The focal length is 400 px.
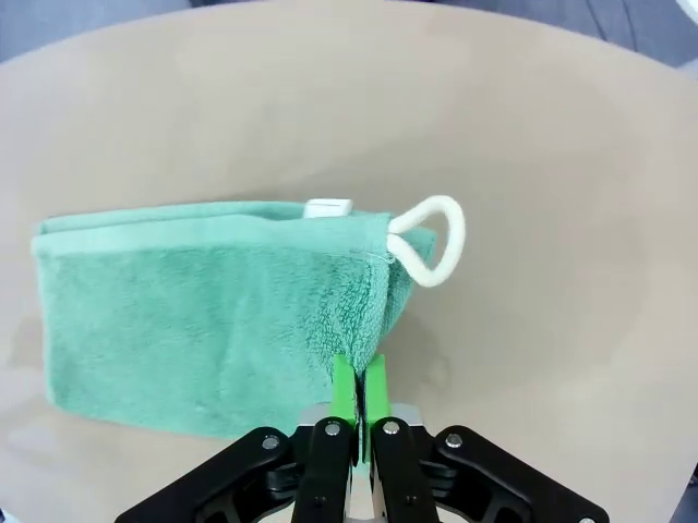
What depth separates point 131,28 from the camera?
24.9 cm

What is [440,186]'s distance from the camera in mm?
252

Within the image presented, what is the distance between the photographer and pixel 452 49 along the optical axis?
0.787 feet

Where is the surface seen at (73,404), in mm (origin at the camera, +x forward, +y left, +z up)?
(290, 258, -128)

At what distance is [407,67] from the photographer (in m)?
0.24

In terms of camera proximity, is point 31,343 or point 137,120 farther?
point 31,343

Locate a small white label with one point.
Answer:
(327, 207)

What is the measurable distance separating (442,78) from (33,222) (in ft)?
1.19

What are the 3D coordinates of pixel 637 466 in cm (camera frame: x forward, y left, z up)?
(27.1, -27.4, -19.1)

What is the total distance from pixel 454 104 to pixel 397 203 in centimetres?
7.9

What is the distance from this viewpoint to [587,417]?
0.27 metres

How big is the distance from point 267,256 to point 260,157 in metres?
0.07

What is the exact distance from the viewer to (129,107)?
25.7 cm

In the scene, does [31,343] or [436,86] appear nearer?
[436,86]

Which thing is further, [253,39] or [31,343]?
[31,343]

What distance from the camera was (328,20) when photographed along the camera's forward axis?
242 mm

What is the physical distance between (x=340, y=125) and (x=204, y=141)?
97 mm

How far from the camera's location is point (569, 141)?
243 mm
